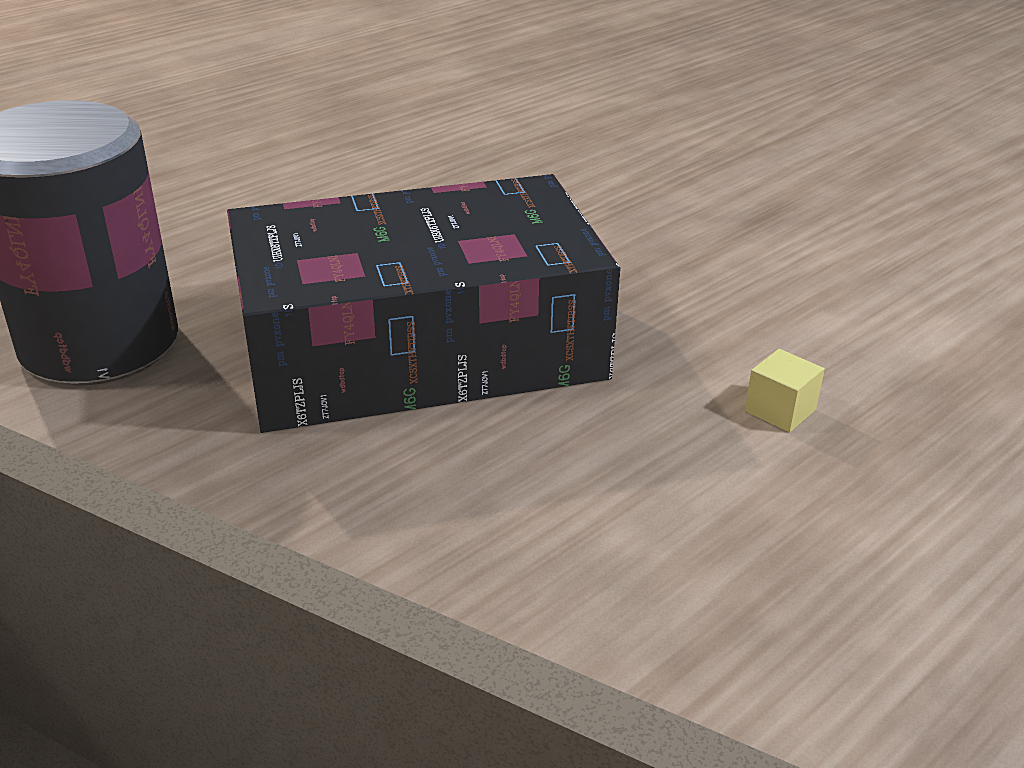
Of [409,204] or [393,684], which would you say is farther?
[409,204]

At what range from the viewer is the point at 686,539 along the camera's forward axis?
0.432 meters

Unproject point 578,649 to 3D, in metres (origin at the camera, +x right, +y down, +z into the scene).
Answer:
(0.023, 0.092, 0.386)

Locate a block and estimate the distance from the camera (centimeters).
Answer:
(784, 390), 47.9 centimeters

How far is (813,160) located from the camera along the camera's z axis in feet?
2.372

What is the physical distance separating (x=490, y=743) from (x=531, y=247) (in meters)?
0.298

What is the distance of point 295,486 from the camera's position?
454 millimetres

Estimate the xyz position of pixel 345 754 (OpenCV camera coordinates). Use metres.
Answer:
(-0.039, 0.087, 0.263)

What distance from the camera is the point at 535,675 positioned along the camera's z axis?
0.739 ft

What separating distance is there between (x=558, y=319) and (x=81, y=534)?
0.261 metres

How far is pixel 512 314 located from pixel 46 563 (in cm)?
24.1

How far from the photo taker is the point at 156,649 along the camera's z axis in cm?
28.3

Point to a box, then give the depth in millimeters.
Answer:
(421, 299), 466 millimeters

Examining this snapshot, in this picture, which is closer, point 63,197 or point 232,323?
point 63,197

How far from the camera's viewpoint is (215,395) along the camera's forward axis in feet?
1.657

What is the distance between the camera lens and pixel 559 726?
216 mm

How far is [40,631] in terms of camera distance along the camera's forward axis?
31.2cm

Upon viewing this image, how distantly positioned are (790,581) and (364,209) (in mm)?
257

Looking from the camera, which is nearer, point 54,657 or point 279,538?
point 54,657
